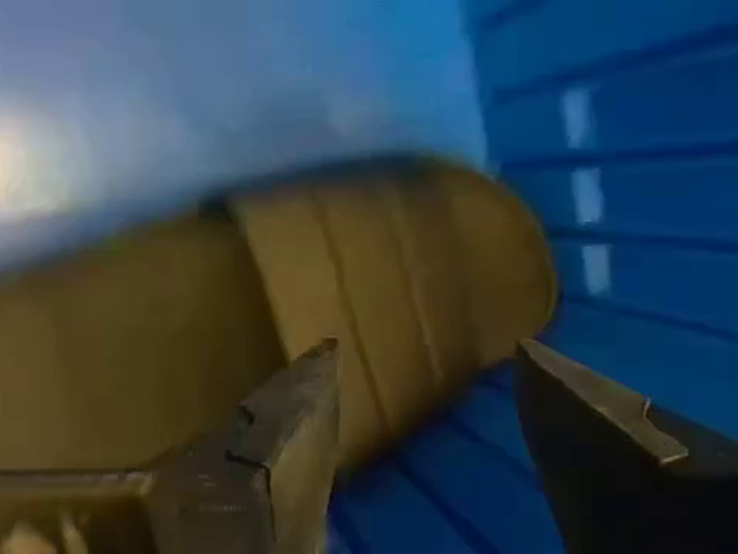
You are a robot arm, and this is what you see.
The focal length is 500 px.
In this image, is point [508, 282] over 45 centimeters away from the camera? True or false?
false
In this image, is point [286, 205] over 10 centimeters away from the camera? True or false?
true
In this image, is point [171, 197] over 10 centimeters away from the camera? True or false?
true
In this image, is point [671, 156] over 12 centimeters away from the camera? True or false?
true
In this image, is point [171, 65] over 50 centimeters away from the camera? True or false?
false
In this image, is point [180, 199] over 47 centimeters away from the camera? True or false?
false
